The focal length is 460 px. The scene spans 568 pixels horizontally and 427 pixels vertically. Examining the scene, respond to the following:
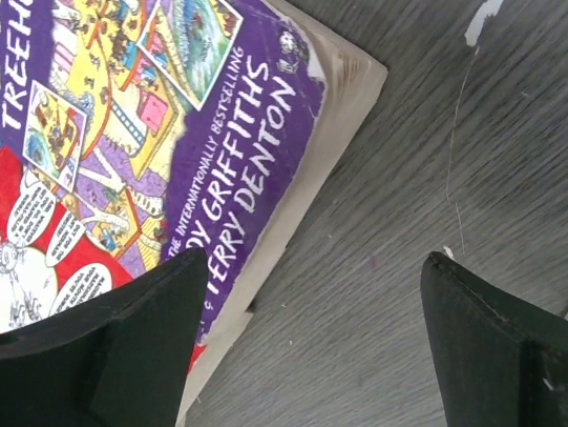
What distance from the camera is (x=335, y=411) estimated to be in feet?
0.825

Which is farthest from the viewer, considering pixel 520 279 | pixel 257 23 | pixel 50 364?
pixel 520 279

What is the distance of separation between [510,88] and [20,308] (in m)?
0.248

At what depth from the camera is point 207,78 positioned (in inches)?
6.33

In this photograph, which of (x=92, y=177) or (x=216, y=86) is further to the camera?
(x=92, y=177)

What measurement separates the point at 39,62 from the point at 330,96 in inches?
5.88

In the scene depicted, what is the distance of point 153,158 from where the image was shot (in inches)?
7.22

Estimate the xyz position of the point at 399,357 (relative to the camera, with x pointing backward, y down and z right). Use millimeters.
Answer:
(-209, 67, 54)

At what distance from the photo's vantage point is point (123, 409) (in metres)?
0.093

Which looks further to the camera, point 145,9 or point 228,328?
point 228,328

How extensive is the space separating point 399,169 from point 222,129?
6.8 centimetres

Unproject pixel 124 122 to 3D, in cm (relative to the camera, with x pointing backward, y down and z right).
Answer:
(-18.8, -3.7, -6.4)

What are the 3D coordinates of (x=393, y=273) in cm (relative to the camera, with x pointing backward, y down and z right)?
(-19.3, 2.6, 4.7)

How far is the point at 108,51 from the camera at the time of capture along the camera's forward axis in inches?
7.24

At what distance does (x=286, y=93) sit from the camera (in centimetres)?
14.0

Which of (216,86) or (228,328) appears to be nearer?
(216,86)

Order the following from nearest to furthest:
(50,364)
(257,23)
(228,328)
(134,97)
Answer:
(50,364)
(257,23)
(134,97)
(228,328)

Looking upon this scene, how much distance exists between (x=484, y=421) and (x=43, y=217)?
8.98 inches

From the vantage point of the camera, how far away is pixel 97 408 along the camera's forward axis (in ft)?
0.270

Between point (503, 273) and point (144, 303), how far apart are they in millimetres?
129

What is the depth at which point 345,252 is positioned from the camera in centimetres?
20.3

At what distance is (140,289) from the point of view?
0.110 metres

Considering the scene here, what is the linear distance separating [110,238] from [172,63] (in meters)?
0.084
